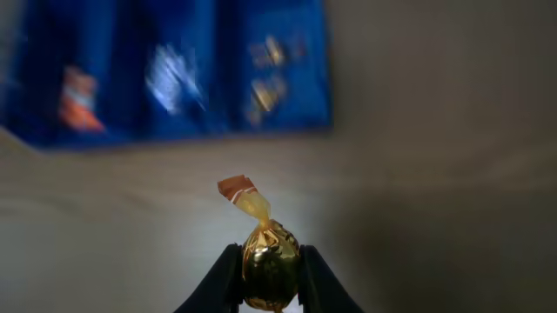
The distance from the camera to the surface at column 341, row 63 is 0.286 metres.
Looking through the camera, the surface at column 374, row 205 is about 0.249 metres away.
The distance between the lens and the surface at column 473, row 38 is 0.271 metres.
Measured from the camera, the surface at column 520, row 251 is 0.224 metres away.
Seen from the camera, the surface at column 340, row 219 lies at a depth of 0.251 metres.
